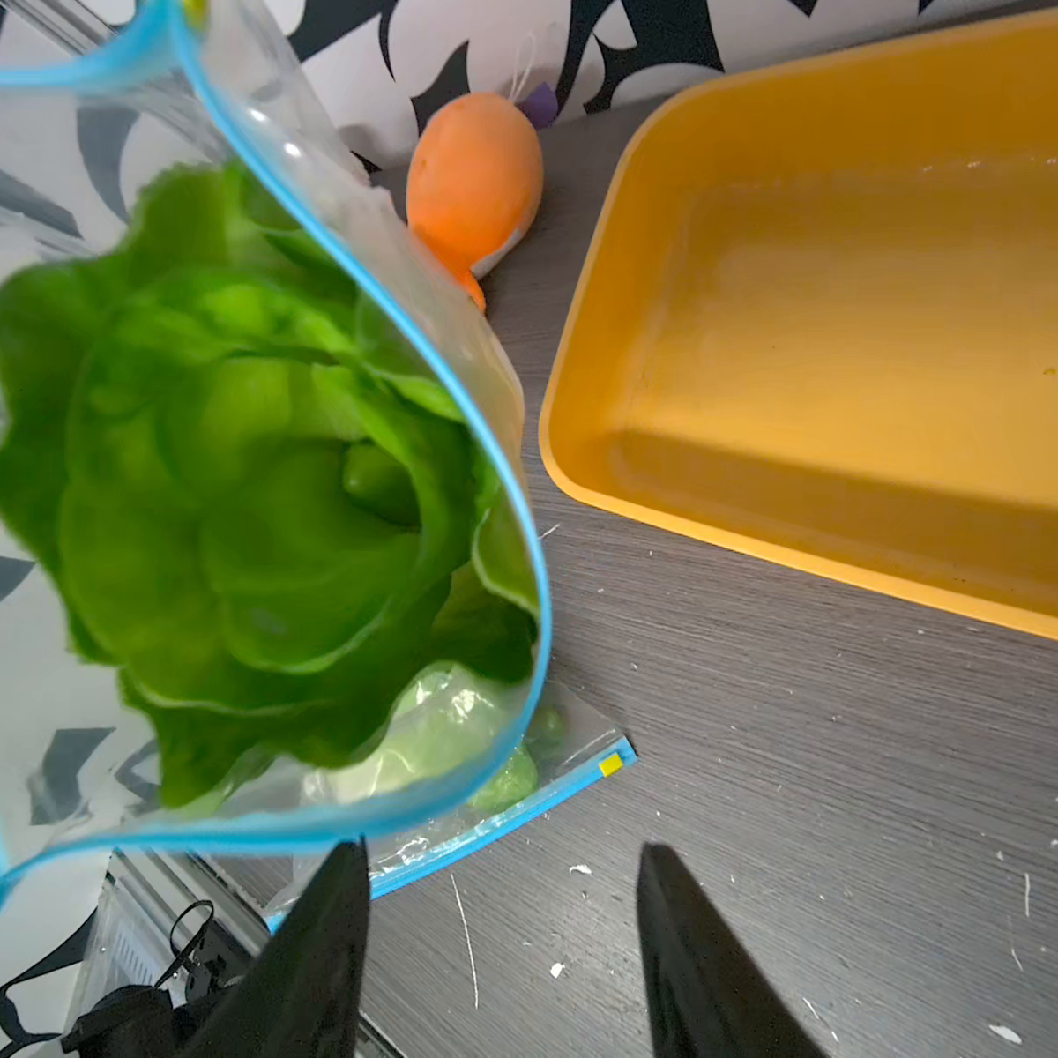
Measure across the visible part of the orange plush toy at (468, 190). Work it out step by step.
Real size ~ 9.9 cm
Edges: (412, 159), (530, 224)
Size in pixels = sqrt((530 - 412)**2 + (224 - 159)**2) = 135 px
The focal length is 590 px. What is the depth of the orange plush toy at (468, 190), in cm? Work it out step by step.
Depth = focal length * real size / size in pixels = 590 * 9.9 / 135 = 43.3 cm
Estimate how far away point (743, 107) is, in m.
0.346
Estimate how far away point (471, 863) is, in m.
0.432
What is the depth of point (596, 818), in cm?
38.4
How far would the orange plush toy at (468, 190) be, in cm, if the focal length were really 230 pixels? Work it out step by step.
Depth = focal length * real size / size in pixels = 230 * 9.9 / 135 = 16.9 cm
